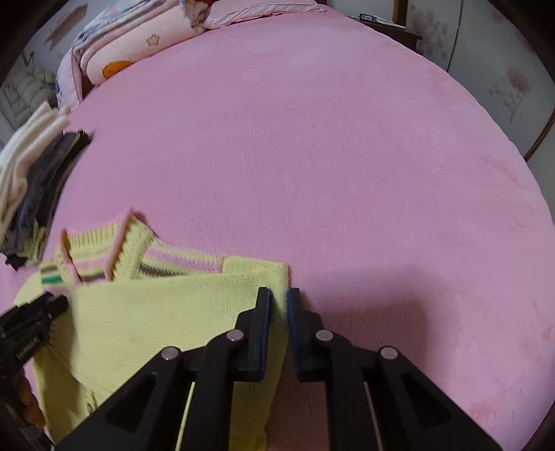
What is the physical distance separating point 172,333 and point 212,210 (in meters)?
0.09

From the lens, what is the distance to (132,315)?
116 millimetres

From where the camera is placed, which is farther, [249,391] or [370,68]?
[370,68]

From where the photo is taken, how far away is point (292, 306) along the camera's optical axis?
95 mm

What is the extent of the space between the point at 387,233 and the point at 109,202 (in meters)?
0.25

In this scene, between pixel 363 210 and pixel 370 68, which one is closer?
pixel 363 210

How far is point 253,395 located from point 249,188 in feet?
0.44

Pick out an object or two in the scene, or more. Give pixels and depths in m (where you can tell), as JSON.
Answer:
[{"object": "sweater", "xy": [166, 312], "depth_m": 0.117}, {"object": "quilt", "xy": [131, 45]}, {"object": "nightstand", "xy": [392, 31]}, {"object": "pink bed", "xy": [330, 156], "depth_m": 0.154}]

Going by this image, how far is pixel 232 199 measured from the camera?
5.78 inches

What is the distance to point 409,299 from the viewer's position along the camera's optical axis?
102 mm

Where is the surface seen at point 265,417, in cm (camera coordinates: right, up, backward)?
(-0.7, -10.1, -8.8)

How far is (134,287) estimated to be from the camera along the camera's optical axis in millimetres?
123

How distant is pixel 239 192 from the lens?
0.15 meters

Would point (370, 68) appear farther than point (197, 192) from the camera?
Yes

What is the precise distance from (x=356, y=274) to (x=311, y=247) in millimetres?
31

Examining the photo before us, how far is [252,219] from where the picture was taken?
5.42 inches

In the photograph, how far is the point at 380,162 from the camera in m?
0.15

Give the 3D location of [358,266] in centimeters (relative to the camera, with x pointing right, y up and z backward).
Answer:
(4.6, -1.6, -11.5)
